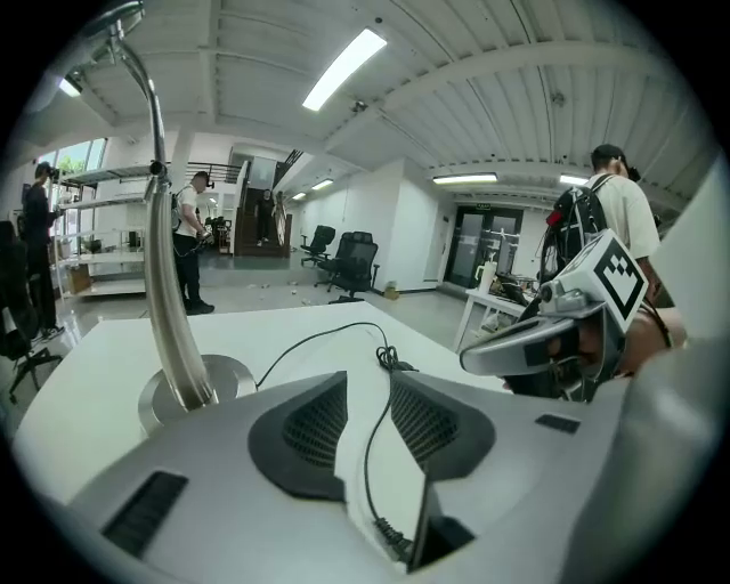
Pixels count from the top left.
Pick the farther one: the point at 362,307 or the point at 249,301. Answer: The point at 249,301.
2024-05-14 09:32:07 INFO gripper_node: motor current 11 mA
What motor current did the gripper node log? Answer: The gripper node logged a motor current of 11 mA.
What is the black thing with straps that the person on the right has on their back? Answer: It is a backpack.
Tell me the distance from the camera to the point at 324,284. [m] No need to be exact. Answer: 3.4 m.
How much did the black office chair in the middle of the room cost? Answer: I can't tell what the chair cost from a photo.
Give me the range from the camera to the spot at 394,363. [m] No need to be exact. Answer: 0.3 m.
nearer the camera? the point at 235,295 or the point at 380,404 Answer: The point at 380,404.
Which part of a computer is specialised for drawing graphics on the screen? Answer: The GPU, or graphics card.
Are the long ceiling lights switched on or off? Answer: The long ceiling lights are switched on.
